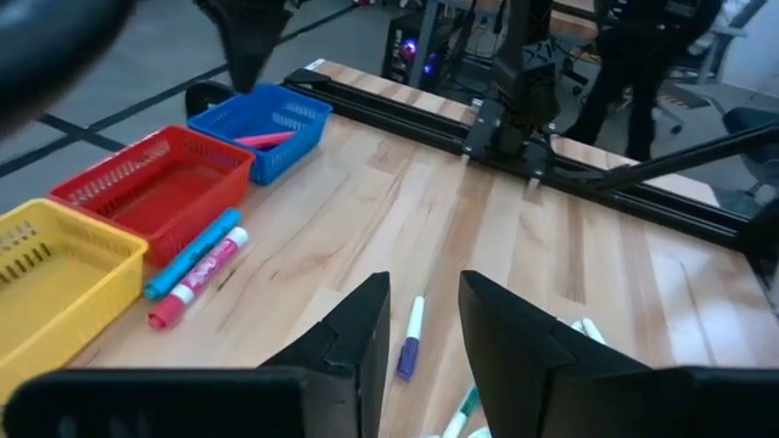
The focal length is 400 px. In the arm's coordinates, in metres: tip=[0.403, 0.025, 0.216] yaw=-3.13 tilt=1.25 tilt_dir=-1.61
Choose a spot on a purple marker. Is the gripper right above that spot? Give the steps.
Purple marker: pixel (409, 341)
Spot straight below the gripper: below the picture
Error right in the picture ≈ 0.035 m
Error up in the picture ≈ 0.132 m
Picture right, in the arm's axes = (cos(yaw), sin(yaw)) = (cos(-3.13), sin(-3.13)) = (-1.000, -0.012)
Picture up, in the arm's axes = (-sin(yaw), cos(yaw)) = (0.012, -1.000)
Move = error right * picture right + error up * picture up = 0.035 * (-1.000, -0.012) + 0.132 * (0.012, -1.000) = (-0.033, -0.132) m
New position = tip + move = (0.403, 0.025) + (-0.033, -0.132) = (0.370, -0.107) m
Distance to move = sqrt((-0.033)^2 + (-0.132)^2) = 0.136 m
Lined up (within 0.02 m)? 0.136 >= 0.02, so no
